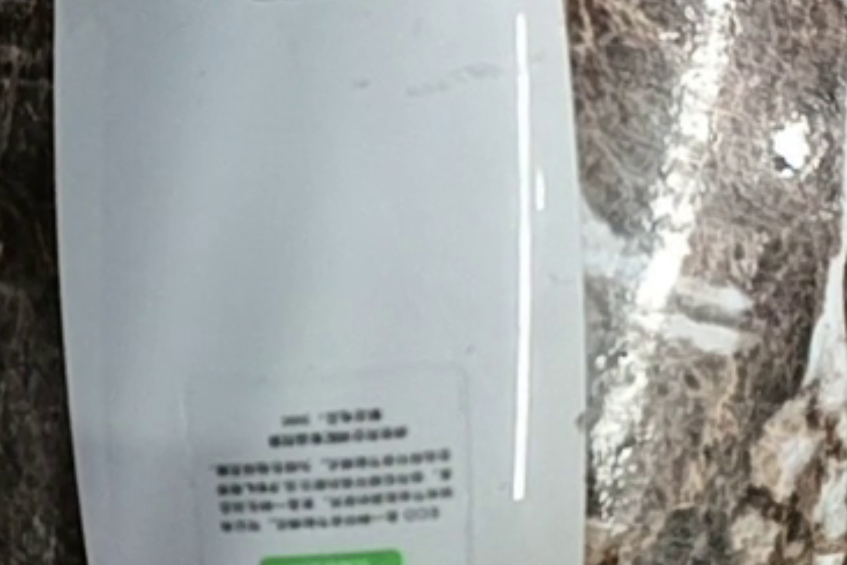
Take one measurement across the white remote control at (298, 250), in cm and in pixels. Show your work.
Physical size ~ 5.3 cm
Edge pixels: (58, 254), (576, 246)
Apparent size = sqrt((576 - 58)**2 + (254 - 246)**2) = 518 px
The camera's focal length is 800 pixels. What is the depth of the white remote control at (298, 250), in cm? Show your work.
Depth = focal length * physical size / apparent size = 800 * 5.3 / 518 = 8.2 cm
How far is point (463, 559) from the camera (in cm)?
7.7
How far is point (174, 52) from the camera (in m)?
0.08
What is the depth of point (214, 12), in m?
0.08
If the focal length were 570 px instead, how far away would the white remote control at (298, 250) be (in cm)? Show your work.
Depth = focal length * physical size / apparent size = 570 * 5.3 / 518 = 5.8 cm
